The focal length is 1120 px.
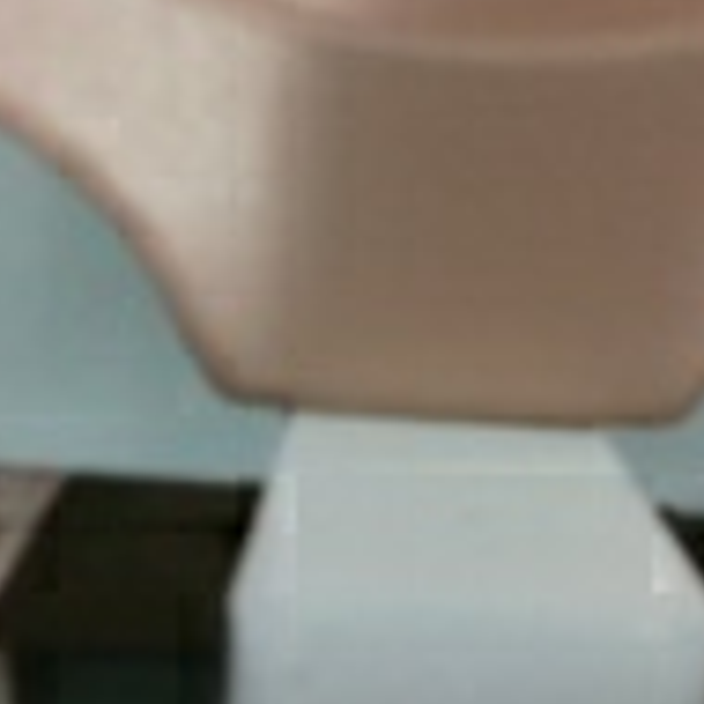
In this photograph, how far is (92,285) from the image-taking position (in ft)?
0.79

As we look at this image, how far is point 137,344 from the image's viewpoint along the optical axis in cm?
24.4

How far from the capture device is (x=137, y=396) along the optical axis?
24.8 cm

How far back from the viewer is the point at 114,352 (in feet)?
0.80

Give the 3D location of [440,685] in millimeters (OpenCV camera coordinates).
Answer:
(4, 15, 51)

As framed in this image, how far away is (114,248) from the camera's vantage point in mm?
238

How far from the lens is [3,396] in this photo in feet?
0.81

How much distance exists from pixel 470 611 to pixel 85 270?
7.88 inches

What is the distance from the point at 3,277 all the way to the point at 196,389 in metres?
0.04

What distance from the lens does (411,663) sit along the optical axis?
0.166 feet

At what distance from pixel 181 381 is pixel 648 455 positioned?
107 millimetres

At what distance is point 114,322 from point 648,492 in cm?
12.6

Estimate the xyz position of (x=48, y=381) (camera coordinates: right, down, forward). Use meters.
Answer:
(-0.065, 0.007, 0.246)

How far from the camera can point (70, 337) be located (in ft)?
0.80

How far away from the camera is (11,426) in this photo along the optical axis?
24.9 centimetres

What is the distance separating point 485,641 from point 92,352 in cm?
20.4

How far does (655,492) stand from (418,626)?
0.719ft

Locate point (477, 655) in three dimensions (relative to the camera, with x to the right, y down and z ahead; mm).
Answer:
(6, 14, 51)
